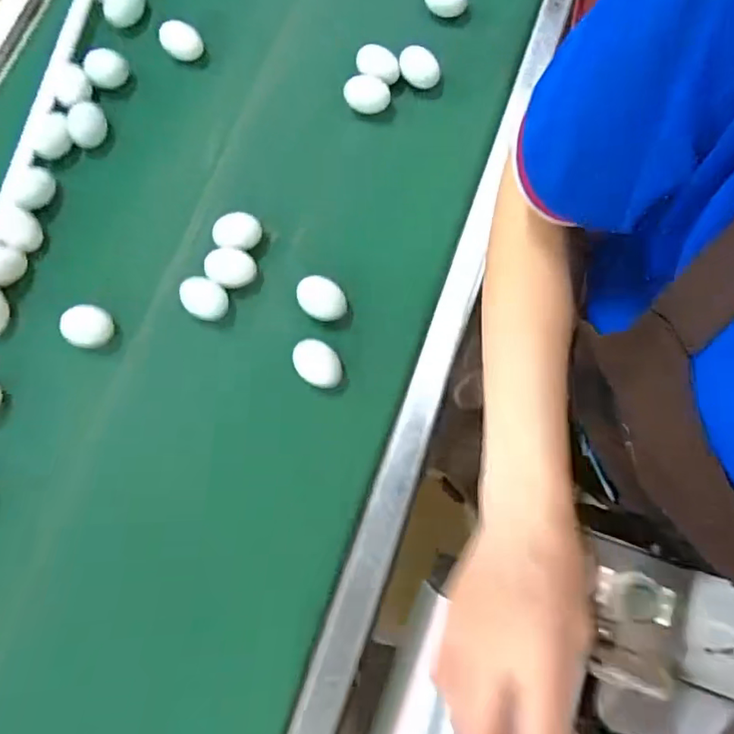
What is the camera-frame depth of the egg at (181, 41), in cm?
73.8
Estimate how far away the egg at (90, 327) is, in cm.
65.9
